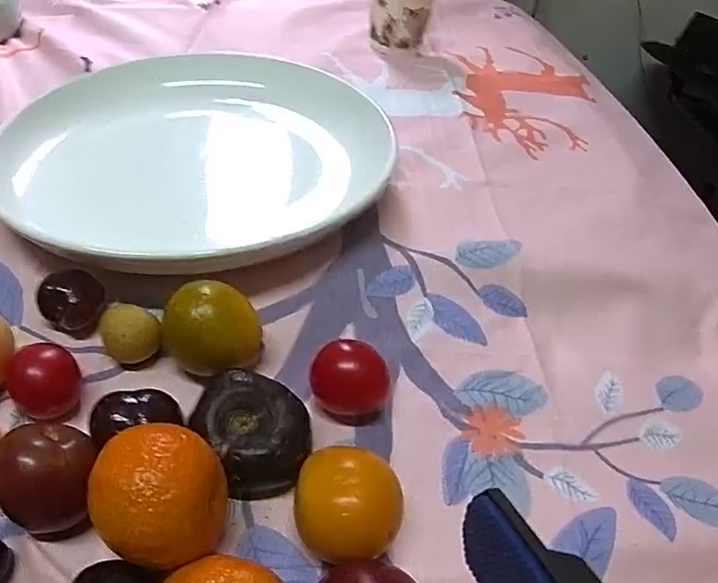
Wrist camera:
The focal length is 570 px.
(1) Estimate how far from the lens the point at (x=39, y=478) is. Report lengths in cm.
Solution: Roughly 15.5 centimeters.
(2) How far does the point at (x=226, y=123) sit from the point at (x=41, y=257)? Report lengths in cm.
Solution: Roughly 17.2 centimeters.
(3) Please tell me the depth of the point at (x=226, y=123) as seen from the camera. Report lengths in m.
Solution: Roughly 0.384 meters.
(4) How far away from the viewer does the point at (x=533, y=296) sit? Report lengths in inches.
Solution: Roughly 11.5 inches.
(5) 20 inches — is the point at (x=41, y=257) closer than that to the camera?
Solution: Yes.
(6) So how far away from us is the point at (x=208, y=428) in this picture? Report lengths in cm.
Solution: Roughly 19.3 centimeters.
